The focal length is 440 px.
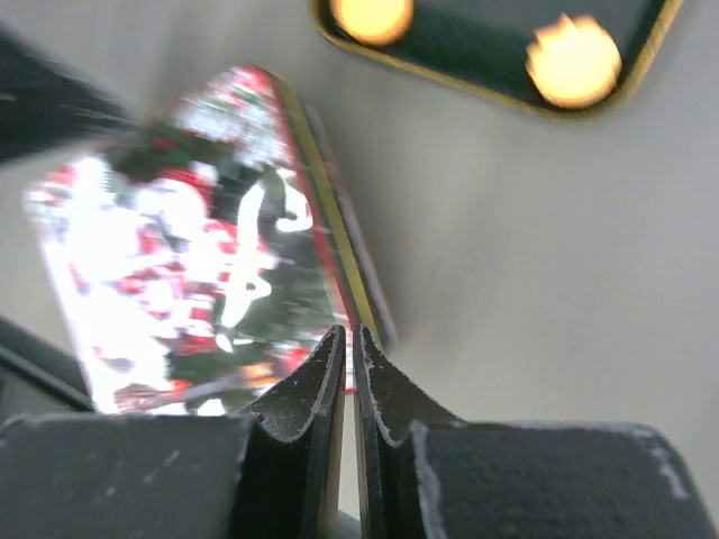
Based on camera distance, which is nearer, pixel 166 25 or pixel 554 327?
pixel 554 327

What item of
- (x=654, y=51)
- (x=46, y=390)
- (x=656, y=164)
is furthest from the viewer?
(x=46, y=390)

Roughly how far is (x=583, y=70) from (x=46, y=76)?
0.24m

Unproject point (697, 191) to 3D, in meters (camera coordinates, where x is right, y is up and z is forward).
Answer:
(0.179, 0.043, 0.231)

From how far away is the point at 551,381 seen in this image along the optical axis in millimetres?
255

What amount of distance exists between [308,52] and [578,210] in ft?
0.62

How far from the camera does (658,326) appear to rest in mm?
240

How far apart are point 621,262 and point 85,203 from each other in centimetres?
30.2

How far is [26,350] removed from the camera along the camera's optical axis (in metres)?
0.35

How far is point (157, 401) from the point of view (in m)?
0.24

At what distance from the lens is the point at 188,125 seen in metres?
0.23

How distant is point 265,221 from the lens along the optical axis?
218mm

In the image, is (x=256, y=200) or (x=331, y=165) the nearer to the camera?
(x=256, y=200)

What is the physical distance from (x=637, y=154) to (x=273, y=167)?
0.639 feet

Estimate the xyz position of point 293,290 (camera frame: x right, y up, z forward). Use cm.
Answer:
(-3.2, -0.8, 21.6)

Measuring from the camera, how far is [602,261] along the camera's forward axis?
24.4cm

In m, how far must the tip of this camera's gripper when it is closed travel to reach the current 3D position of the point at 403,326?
0.13

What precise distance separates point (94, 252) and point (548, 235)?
0.846 feet

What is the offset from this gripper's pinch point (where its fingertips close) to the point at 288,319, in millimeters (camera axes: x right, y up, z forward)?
(-32, -3, 69)

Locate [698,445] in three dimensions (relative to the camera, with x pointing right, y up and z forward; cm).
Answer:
(18.6, -9.5, 23.9)

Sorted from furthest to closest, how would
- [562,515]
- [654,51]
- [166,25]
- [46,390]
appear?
1. [46,390]
2. [166,25]
3. [654,51]
4. [562,515]

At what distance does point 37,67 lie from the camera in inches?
6.44

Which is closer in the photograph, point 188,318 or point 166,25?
point 188,318

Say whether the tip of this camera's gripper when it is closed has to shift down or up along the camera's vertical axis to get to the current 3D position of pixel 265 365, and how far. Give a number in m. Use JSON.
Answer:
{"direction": "down", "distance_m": 0.027}

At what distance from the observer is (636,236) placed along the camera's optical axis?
23.9cm

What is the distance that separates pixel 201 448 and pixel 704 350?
28.5cm

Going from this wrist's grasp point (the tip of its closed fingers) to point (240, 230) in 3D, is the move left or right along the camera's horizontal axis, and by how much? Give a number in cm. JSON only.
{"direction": "left", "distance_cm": 5.6}
